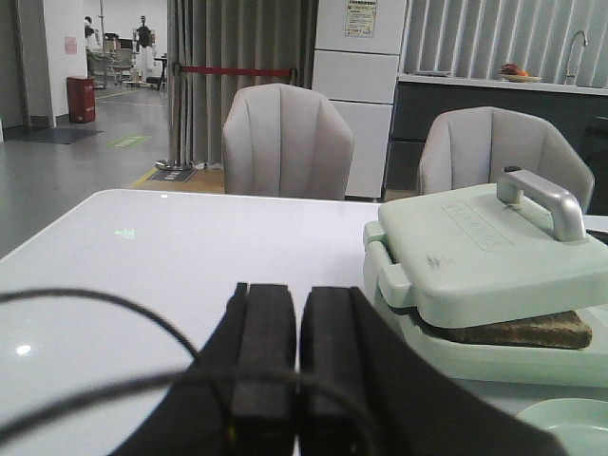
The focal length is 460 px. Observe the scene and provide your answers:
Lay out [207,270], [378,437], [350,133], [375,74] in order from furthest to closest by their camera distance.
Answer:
[375,74]
[350,133]
[207,270]
[378,437]

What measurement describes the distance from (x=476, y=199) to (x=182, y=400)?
516 millimetres

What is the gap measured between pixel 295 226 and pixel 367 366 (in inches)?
26.89

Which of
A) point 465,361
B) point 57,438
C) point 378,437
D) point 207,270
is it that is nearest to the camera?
point 378,437

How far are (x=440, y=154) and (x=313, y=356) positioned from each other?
1.315m

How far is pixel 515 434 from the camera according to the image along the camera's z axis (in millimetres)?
63

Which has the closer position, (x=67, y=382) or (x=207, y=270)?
(x=67, y=382)

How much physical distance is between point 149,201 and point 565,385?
2.232 feet

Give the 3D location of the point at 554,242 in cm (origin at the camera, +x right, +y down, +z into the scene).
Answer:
(21.5, 3.1, 40.6)

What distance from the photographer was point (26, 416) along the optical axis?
0.346 m

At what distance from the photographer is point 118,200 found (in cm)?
82.7

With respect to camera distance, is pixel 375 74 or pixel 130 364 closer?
pixel 130 364

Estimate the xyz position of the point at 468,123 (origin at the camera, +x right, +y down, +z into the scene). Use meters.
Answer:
(0.486, -0.248, 1.386)

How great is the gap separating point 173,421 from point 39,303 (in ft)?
1.662

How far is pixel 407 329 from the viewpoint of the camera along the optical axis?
40.9 centimetres

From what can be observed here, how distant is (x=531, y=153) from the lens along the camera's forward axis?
136.0 centimetres

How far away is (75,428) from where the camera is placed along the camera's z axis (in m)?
0.346

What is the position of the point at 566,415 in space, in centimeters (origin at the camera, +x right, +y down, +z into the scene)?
(20.6, 16.4, 36.8)

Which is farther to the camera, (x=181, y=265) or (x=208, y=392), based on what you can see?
(x=181, y=265)

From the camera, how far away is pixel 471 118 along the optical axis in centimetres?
139.0

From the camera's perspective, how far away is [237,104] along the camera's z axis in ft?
5.410

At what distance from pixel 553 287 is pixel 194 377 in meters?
0.359

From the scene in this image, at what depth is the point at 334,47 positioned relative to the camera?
3119 millimetres
